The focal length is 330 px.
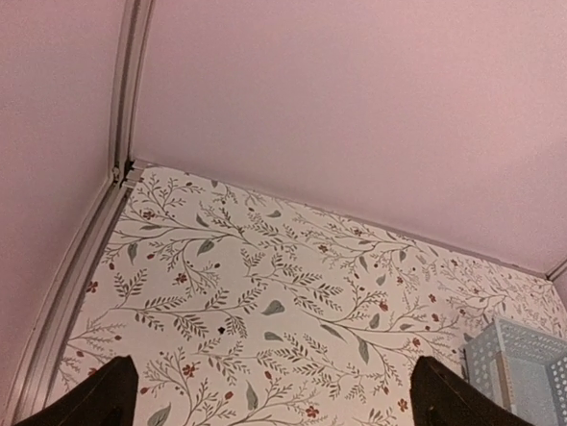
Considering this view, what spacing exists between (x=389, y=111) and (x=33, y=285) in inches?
20.47

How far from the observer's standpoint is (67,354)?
0.26m

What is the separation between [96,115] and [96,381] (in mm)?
391

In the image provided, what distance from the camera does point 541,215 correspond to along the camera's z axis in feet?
2.04

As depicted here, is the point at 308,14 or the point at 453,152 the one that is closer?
the point at 308,14

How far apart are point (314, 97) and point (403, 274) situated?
32.0 cm

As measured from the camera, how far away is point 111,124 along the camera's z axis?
433 millimetres

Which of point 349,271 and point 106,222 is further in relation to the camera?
point 349,271

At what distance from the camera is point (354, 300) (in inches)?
17.48

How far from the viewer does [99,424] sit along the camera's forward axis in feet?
0.23

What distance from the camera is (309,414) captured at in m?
0.30

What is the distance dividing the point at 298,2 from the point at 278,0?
2.6cm

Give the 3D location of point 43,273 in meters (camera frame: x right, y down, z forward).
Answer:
(-0.269, 0.068, 0.296)

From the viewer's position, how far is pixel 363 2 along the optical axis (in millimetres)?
356

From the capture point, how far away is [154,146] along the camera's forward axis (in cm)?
49.0

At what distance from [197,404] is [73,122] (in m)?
0.32

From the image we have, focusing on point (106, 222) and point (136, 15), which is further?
point (106, 222)

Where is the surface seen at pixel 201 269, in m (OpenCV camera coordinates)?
(-0.101, 0.070, 0.391)

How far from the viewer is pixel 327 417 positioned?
30.8 centimetres

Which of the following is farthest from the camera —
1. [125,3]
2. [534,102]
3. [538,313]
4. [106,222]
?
[538,313]

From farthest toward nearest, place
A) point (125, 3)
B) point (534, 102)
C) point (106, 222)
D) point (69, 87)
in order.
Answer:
point (534, 102) → point (106, 222) → point (125, 3) → point (69, 87)

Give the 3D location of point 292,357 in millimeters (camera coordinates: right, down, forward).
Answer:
(11, 164, 350)

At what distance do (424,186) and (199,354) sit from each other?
0.47 m
